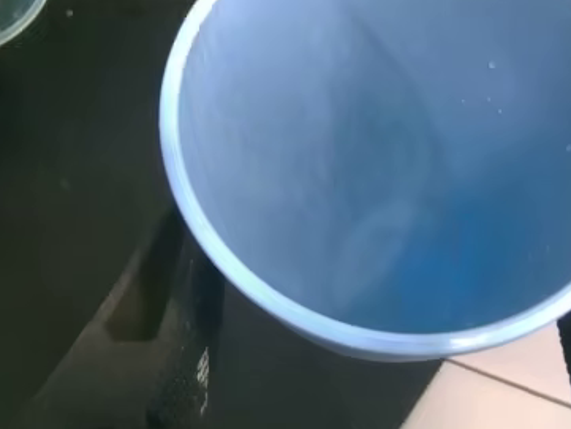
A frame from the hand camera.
<question>From the camera, how far is point (359,70)?</question>
<answer>It's roughly 0.119 m from the lens.</answer>
<question>quick q: point (377,187) under 0.3 m from the cam?</question>
<answer>Yes</answer>
<question>does point (143,388) sit closer to the lens than point (438,163) does</question>
<answer>Yes</answer>
<question>From where this photo was taken, how far away is point (506,388)?</question>
<answer>0.419 m.</answer>
<question>Please tell me the depth of point (34,222) as seen from the camera.</question>
<answer>Roughly 0.258 m.</answer>
<question>Need depth of point (144,16) from the camera.</question>
<answer>Maybe 0.278 m.</answer>
